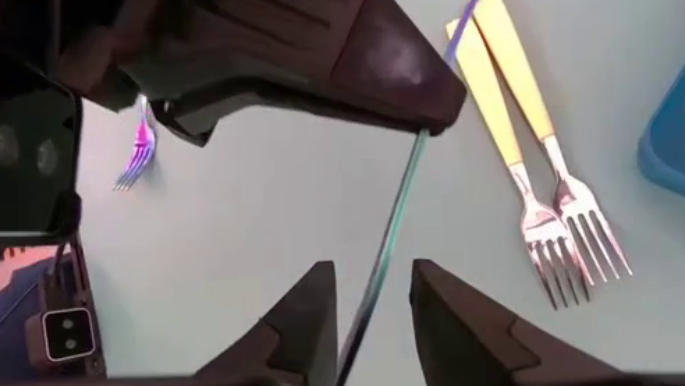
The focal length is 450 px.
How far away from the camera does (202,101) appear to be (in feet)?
0.440

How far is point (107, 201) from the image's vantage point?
43.6 centimetres

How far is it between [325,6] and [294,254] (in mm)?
261

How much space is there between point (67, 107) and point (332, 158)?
0.231m

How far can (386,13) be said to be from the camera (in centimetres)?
11.3

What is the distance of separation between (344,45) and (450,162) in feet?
0.713

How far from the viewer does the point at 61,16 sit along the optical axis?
0.104 m

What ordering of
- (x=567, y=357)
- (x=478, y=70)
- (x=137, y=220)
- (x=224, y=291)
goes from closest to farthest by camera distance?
1. (x=567, y=357)
2. (x=478, y=70)
3. (x=224, y=291)
4. (x=137, y=220)

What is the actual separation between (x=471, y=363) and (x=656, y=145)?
264mm

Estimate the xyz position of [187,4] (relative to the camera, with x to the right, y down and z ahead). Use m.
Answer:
(-0.034, -0.040, 0.097)

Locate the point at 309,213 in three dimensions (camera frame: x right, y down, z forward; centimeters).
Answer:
(-2.6, 1.6, 35.0)

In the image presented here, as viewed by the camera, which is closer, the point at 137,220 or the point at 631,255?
the point at 631,255

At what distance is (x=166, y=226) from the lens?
404 mm

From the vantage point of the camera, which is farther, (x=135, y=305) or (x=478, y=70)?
(x=135, y=305)

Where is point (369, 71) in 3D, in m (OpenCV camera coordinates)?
(0.006, -0.030, 0.112)

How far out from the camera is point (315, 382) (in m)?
0.065

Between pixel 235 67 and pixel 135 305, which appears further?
pixel 135 305

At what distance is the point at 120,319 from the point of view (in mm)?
412

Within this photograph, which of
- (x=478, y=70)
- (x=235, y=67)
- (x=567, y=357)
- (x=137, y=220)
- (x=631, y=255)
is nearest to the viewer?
(x=567, y=357)

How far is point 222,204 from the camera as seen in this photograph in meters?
0.383

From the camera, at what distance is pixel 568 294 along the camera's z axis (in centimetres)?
27.7

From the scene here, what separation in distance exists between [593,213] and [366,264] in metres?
0.149

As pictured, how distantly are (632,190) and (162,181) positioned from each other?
36.7cm
